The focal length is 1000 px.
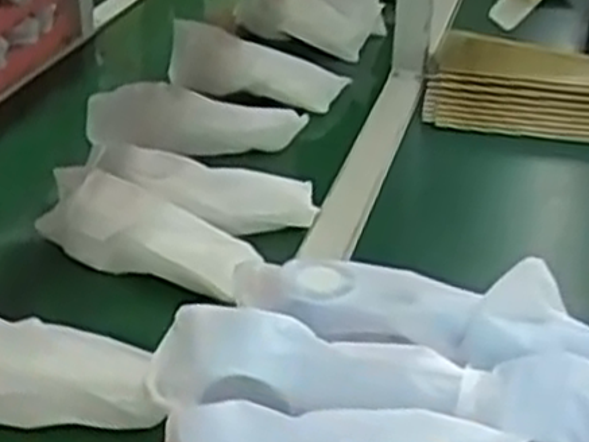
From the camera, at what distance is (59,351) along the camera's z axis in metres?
0.608

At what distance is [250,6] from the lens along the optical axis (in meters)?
1.260

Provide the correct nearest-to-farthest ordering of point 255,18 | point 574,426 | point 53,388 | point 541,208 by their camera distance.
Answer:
1. point 574,426
2. point 53,388
3. point 541,208
4. point 255,18

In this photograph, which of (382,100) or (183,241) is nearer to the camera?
(183,241)

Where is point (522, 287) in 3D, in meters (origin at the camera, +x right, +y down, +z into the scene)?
(0.140, 0.041, 0.630)

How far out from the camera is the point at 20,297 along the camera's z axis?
1.104 m

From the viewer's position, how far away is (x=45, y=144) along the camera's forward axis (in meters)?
1.097

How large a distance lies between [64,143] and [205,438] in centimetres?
67.3

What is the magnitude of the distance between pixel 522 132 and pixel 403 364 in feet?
1.810

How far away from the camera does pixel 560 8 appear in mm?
1524

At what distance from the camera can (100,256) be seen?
2.538 ft

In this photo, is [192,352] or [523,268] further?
[523,268]

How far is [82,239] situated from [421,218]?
0.455 meters

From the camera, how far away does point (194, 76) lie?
1088mm

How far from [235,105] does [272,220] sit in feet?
0.666

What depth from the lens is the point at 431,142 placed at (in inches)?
41.49

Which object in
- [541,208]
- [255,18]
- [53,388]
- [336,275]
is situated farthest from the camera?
[255,18]

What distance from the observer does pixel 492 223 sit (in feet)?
3.643

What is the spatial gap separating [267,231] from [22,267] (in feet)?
1.276

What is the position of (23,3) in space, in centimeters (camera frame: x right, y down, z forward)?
(-30.1, -24.3, 108.8)

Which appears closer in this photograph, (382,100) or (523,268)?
(523,268)

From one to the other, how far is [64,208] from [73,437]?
0.698 ft

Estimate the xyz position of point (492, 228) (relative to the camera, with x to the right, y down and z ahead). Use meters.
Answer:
(0.216, 0.008, 1.116)
